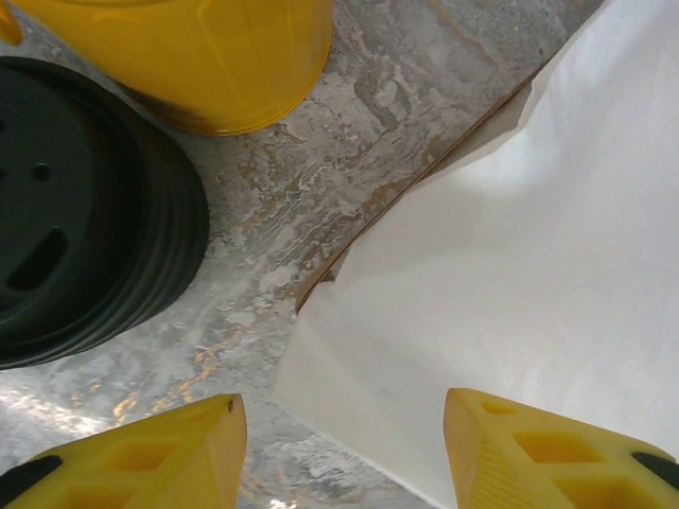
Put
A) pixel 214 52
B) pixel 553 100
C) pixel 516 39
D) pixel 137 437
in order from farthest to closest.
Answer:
pixel 516 39 > pixel 553 100 > pixel 214 52 > pixel 137 437

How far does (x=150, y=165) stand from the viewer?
11.5 centimetres

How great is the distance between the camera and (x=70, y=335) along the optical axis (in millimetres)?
110

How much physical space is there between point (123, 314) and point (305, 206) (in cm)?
8.2

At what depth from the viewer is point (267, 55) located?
0.111 meters

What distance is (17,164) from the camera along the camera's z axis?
103 mm

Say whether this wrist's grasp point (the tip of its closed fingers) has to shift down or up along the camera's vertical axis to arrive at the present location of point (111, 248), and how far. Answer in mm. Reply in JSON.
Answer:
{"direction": "up", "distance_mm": 37}

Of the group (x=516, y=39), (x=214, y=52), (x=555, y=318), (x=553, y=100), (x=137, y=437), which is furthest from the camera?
(x=516, y=39)

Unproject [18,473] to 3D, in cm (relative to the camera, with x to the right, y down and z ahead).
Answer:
(-4.7, 3.2, 6.0)

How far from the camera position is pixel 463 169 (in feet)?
0.381

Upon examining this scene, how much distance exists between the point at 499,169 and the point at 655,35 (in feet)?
0.298

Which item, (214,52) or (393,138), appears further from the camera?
(393,138)

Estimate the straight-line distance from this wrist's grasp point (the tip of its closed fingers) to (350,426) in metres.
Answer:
0.015

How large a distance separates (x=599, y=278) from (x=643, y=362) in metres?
0.038

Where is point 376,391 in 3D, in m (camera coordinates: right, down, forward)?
(0.010, 0.039, 0.118)

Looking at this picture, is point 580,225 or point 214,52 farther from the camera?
point 580,225

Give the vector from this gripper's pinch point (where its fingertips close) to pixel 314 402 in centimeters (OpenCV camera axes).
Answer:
(-0.8, 0.1, 1.0)

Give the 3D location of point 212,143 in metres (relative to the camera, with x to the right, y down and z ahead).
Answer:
(-0.052, -0.046, 0.169)

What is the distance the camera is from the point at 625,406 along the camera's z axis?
15.7 cm

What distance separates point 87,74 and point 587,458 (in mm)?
200

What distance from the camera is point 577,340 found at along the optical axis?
6.16 inches

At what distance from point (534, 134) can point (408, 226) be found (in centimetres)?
4.4

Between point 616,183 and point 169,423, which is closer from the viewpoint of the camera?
point 169,423

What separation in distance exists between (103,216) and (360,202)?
0.099 meters

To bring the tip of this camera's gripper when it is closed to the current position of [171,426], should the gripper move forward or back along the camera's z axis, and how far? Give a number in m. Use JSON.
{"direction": "back", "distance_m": 0.019}

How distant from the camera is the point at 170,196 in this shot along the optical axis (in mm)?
124

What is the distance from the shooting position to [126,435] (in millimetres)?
71
